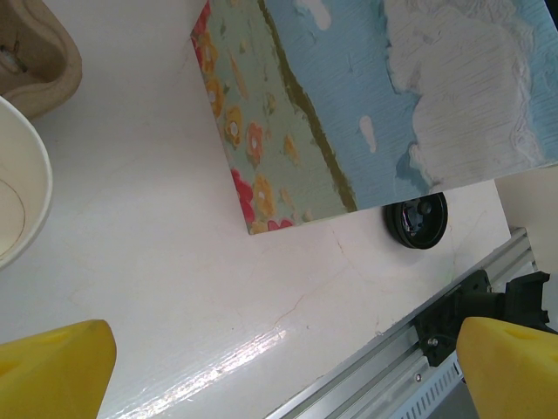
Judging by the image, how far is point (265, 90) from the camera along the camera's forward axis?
9.58 inches

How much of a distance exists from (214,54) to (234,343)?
257mm

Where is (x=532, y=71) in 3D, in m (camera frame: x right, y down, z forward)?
(0.089, -0.048, 0.119)

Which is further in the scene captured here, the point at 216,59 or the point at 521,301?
the point at 521,301

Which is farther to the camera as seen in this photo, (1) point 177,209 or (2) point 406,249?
(2) point 406,249

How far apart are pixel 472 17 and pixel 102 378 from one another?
0.567 feet

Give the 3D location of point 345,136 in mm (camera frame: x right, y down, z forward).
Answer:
(37, -41, 194)

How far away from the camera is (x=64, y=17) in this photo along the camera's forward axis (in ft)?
0.91

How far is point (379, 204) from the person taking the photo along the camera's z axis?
0.612ft

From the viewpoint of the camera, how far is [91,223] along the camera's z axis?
26.3 cm

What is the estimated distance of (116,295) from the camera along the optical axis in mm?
264

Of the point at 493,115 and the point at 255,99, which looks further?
the point at 255,99

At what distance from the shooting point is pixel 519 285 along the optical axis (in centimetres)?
41.9

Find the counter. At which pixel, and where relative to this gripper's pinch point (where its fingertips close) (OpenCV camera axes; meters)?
(174,263), offset (-0.091, 0.011, 0.200)

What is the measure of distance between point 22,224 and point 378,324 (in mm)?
371

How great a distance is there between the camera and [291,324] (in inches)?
13.70

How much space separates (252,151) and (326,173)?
9.1 centimetres

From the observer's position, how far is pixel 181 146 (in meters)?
0.31
